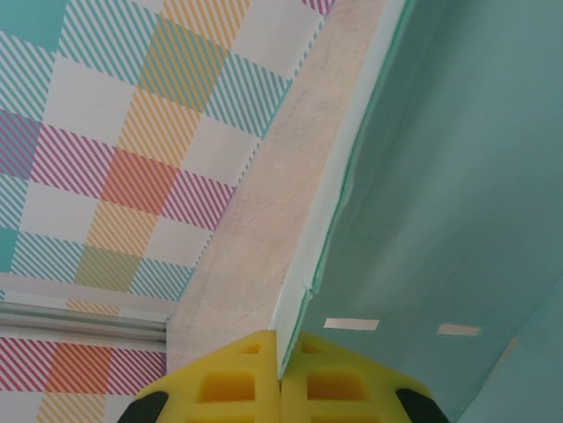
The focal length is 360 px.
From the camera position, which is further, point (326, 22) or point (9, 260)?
point (9, 260)

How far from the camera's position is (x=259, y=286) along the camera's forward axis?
1.241 ft

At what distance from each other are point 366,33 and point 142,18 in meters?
0.250

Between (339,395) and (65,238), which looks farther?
(65,238)

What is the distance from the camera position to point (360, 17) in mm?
351

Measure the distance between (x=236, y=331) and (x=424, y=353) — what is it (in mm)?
310

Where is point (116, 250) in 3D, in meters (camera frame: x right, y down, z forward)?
(-0.261, 0.062, 0.570)

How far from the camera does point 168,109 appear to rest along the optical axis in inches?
18.40

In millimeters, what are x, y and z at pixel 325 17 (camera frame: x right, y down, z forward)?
(55, -241, 449)

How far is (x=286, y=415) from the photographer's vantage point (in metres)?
0.056

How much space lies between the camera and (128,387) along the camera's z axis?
591 mm

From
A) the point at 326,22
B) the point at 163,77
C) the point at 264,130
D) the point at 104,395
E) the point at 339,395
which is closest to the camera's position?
the point at 339,395

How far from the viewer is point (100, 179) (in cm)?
49.8

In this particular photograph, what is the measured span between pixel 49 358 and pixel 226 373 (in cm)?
64.1

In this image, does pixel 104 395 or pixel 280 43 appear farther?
pixel 104 395

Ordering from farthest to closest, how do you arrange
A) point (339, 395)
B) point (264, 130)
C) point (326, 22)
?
point (264, 130)
point (326, 22)
point (339, 395)

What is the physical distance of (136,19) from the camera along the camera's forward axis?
0.403m

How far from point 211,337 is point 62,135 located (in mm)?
317

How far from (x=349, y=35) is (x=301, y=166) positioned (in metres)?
0.137

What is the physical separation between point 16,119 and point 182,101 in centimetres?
19.8

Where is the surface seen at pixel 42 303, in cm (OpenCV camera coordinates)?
(-39.8, 15.3, 59.5)

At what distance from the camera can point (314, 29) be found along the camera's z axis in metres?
0.454

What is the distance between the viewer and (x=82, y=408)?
532 millimetres
